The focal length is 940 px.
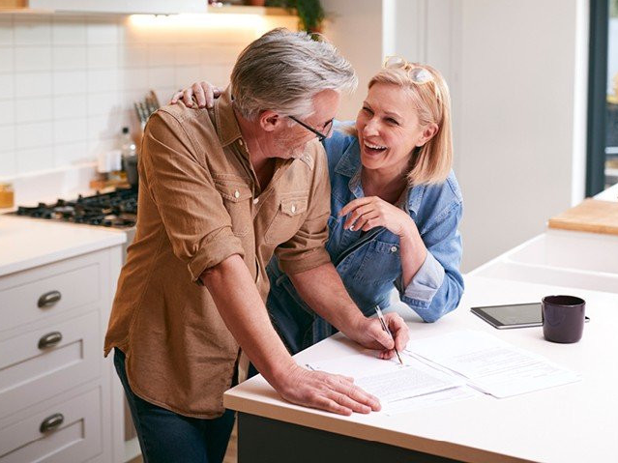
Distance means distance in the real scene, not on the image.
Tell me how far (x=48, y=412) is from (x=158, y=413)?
47.0 inches

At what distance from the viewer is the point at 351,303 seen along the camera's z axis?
212 cm

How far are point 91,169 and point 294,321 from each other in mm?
1892

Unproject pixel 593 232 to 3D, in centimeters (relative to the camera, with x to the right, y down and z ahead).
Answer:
(102, 0, 336)

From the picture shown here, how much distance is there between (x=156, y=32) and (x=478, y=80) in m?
1.94

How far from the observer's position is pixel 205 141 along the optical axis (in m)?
1.89

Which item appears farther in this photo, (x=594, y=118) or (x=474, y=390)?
(x=594, y=118)

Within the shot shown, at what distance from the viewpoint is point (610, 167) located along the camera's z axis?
215 inches

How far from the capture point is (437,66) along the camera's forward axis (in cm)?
522

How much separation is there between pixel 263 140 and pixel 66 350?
1.49m

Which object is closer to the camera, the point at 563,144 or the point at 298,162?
the point at 298,162

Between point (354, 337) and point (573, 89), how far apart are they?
3401 mm

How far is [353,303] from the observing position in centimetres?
214

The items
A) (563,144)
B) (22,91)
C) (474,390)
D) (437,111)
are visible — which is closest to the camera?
(474,390)

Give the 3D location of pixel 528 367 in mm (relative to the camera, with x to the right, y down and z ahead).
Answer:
(450, 280, 1927)

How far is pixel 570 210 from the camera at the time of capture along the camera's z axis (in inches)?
142

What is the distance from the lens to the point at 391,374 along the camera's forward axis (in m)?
1.89

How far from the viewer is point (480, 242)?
17.9ft

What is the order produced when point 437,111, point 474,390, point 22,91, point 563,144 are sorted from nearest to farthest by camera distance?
point 474,390, point 437,111, point 22,91, point 563,144

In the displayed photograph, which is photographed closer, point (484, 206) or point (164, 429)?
point (164, 429)

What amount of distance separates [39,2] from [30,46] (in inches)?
21.9

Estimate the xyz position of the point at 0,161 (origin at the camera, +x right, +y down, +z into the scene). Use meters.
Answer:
(-1.17, -0.26, 3.57)

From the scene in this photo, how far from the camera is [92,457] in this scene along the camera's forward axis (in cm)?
330
